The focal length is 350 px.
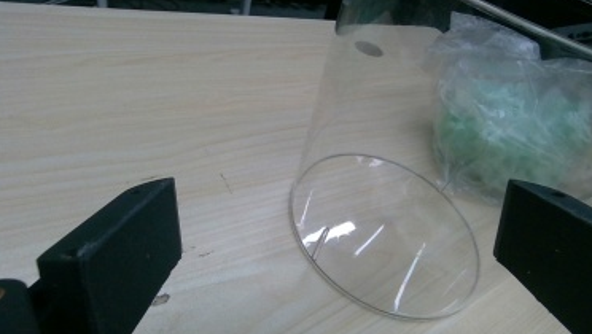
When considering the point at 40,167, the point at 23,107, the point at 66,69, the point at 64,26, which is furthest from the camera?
the point at 64,26

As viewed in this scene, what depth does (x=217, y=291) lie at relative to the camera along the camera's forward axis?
179 mm

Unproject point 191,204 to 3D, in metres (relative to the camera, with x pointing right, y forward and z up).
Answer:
(-0.064, 0.215, -0.023)

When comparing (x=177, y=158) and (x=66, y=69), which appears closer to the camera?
(x=177, y=158)

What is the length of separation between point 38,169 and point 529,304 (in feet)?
1.046

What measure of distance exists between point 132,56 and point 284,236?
22.6 cm

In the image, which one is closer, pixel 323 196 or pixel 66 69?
pixel 323 196

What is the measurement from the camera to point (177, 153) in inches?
9.57

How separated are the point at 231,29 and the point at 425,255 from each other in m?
0.332

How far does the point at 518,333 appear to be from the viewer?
205 mm

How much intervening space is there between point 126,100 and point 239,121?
8.7cm

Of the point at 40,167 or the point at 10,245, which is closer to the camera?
the point at 10,245

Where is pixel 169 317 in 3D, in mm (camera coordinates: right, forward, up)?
(-60, 165, -71)

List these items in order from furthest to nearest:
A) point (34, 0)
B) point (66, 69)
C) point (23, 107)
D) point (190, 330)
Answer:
1. point (34, 0)
2. point (66, 69)
3. point (23, 107)
4. point (190, 330)

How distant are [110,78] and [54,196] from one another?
0.418 feet

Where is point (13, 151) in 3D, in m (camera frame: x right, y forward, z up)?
(-0.169, 0.211, 0.009)

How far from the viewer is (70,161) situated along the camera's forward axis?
0.216 m

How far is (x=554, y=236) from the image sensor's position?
0.249 feet

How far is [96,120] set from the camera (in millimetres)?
247

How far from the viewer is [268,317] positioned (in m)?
0.176

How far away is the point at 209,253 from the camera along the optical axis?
19.4cm

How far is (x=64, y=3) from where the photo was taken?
173.6cm

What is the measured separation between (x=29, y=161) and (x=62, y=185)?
28mm
